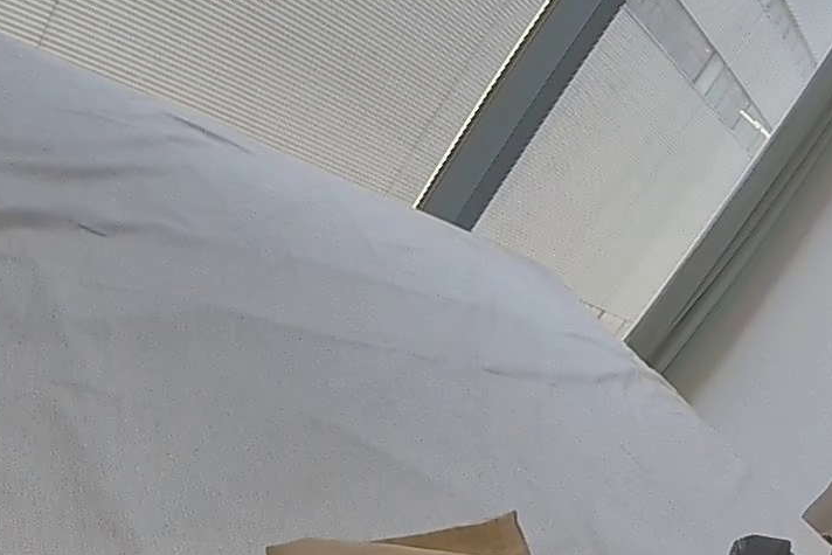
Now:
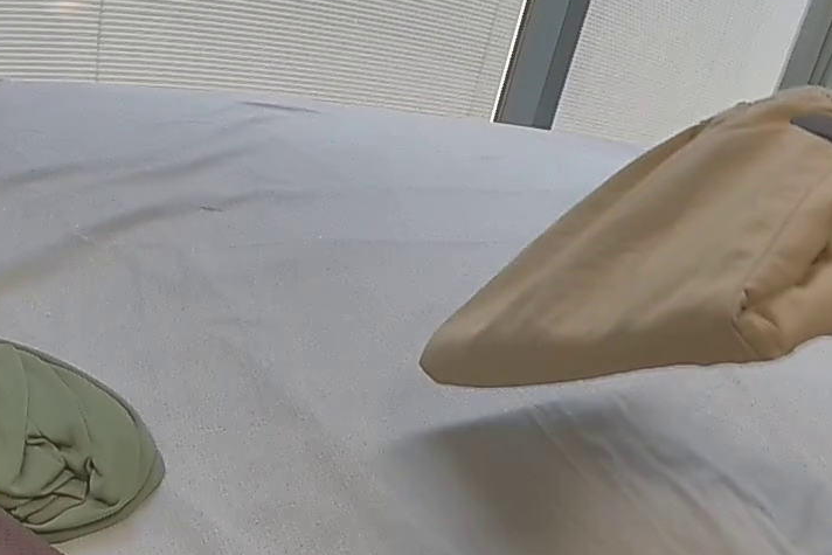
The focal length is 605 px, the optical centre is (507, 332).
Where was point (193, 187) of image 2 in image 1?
[80, 198]
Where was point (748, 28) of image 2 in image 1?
[682, 185]
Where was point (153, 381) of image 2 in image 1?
out of view
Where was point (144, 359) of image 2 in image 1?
out of view
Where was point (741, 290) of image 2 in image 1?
moved
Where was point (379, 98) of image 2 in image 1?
[308, 152]
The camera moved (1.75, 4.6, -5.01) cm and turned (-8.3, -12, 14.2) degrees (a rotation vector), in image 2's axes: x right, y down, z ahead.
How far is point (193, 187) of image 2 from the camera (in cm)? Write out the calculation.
Same point in image 1: (80, 198)
Lens distortion: too large to triangulate
Depth ≈ 61.3 cm
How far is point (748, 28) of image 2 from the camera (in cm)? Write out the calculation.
Same point in image 1: (682, 185)
Lens distortion: too large to triangulate
Depth ≈ 172.5 cm
